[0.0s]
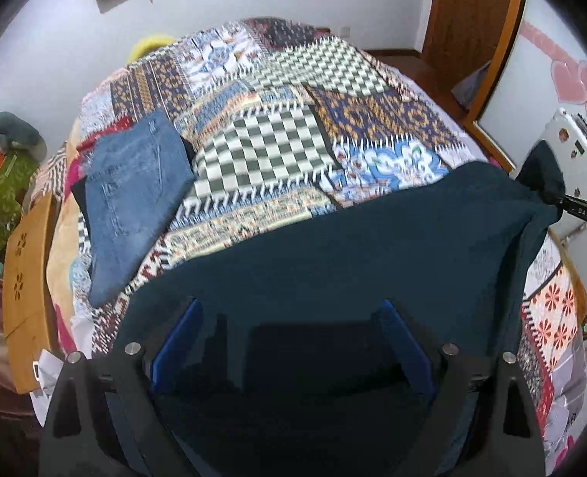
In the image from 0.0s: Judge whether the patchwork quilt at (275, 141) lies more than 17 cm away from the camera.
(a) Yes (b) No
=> (a)
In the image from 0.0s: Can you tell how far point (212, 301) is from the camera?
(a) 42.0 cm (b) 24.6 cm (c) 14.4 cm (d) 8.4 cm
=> (c)
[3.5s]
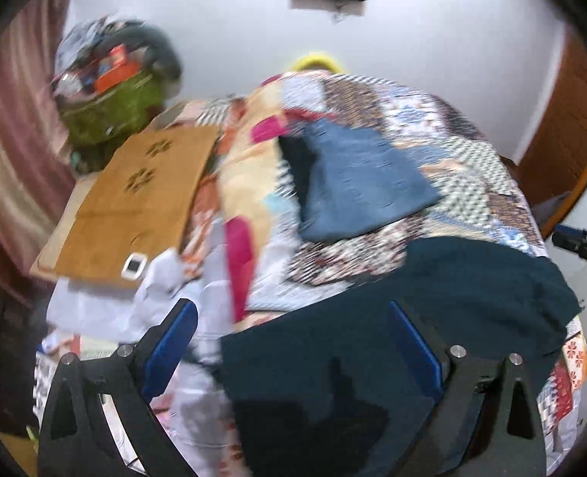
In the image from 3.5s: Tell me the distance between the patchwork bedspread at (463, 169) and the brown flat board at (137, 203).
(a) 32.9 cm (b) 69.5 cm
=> (b)
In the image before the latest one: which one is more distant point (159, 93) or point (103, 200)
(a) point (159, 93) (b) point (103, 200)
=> (a)
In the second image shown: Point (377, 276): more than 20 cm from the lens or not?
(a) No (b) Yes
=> (b)
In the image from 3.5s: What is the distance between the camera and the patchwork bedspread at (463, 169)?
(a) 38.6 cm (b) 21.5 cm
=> (a)
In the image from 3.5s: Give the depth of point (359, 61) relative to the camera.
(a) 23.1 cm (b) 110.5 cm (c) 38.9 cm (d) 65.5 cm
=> (b)
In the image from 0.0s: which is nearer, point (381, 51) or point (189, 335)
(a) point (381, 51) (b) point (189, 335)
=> (b)
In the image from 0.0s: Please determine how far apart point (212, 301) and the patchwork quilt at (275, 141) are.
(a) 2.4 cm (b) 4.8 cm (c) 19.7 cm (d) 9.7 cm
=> (c)
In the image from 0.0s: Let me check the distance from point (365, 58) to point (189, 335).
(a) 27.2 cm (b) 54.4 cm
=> (b)
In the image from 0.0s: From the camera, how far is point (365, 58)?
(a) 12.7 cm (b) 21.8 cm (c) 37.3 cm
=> (c)
